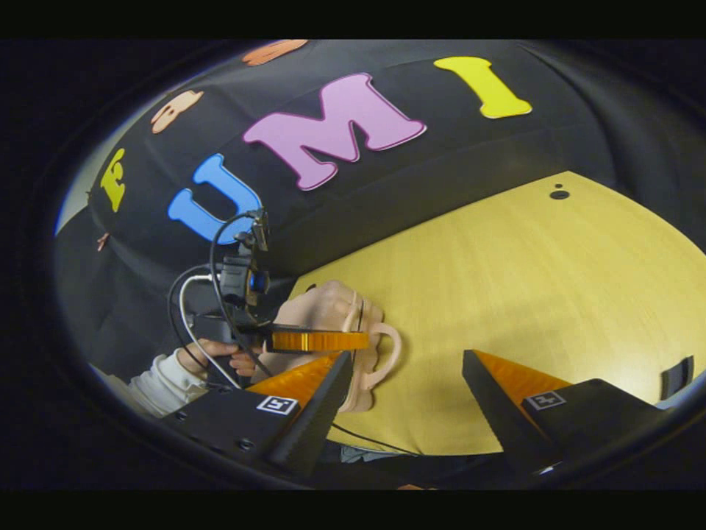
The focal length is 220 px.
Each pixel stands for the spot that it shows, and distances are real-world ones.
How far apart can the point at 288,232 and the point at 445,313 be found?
1.735 ft

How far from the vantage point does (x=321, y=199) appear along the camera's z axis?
587 mm

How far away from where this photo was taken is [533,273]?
0.30m

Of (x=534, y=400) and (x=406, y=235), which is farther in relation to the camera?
(x=406, y=235)

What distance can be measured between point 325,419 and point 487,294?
36.6 centimetres

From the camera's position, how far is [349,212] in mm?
626

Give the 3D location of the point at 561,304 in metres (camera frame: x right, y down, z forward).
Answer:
(0.316, 0.062, 0.220)

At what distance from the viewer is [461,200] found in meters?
0.57

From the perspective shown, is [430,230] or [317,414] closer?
[317,414]

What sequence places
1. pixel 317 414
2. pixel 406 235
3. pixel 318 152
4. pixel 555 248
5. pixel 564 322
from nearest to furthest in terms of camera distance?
pixel 317 414, pixel 564 322, pixel 555 248, pixel 318 152, pixel 406 235

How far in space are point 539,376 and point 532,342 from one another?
22.4 cm

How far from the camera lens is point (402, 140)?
0.44 meters

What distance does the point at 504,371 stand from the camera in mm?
86

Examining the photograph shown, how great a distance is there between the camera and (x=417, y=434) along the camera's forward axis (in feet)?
0.73

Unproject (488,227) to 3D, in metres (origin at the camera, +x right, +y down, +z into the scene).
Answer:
(0.318, -0.110, 0.456)

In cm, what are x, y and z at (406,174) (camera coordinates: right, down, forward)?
(12.4, -26.9, 51.8)

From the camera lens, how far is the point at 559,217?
1.066ft

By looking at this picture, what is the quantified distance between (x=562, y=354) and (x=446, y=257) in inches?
14.07

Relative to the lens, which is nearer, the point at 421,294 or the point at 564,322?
the point at 564,322

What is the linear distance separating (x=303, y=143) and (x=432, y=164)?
33.1 cm

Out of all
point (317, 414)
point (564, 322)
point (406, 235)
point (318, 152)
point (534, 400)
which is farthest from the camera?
point (406, 235)

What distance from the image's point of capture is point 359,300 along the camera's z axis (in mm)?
417

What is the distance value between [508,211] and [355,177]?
15.97 inches
